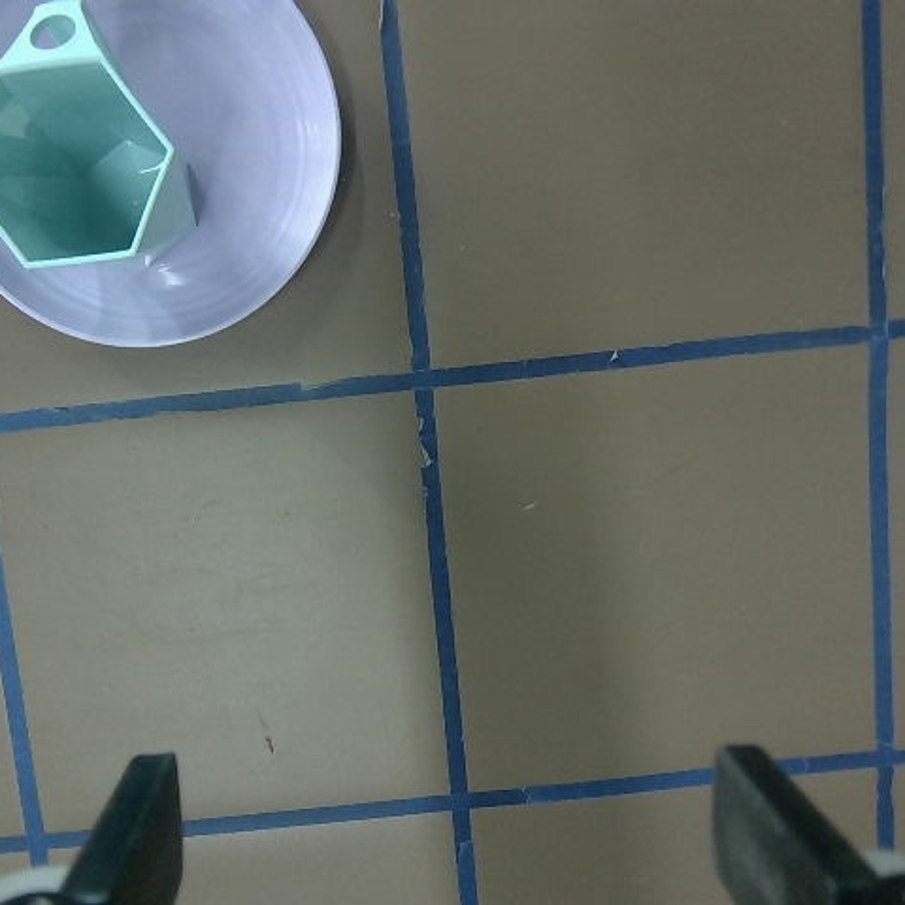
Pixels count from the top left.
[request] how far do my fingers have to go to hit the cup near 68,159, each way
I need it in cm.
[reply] left by 16.2cm, up by 17.4cm and forward by 28.6cm
